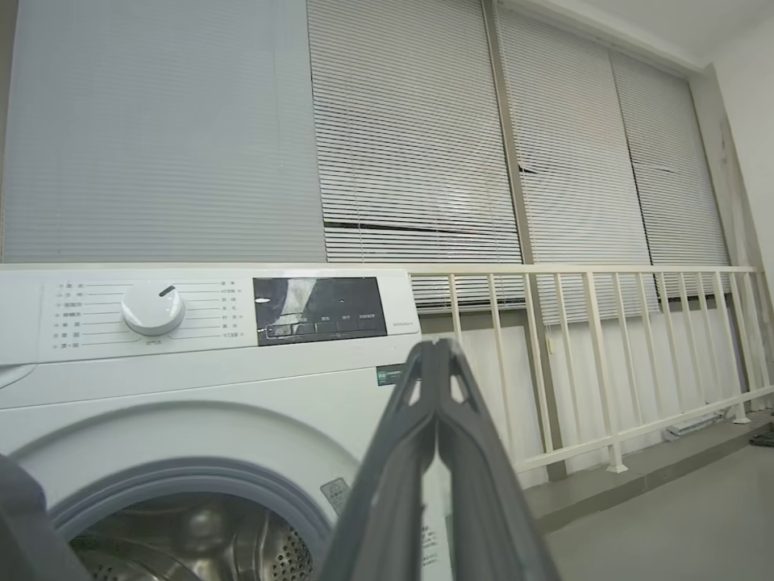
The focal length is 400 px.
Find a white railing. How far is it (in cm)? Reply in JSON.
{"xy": [714, 374], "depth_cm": 202.1}
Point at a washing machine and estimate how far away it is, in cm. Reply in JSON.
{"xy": [176, 386], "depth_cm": 39.2}
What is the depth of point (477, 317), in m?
1.57
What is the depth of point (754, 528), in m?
1.21
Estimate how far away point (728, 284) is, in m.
2.19
